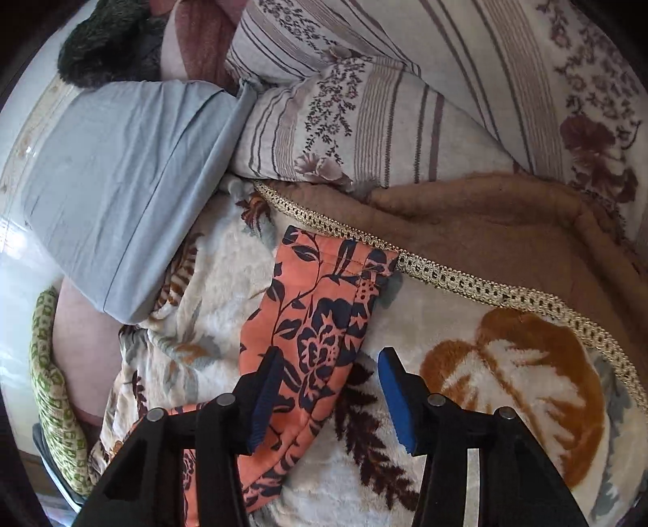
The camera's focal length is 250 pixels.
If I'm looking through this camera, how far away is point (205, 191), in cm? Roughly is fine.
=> 25 centimetres
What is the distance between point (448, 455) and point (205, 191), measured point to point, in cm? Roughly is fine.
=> 30 centimetres
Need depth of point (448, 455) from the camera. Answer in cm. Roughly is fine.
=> 5 centimetres
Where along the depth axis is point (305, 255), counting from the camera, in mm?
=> 186 millimetres
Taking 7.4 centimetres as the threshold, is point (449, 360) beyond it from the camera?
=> yes
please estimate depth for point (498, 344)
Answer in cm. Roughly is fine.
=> 11 centimetres
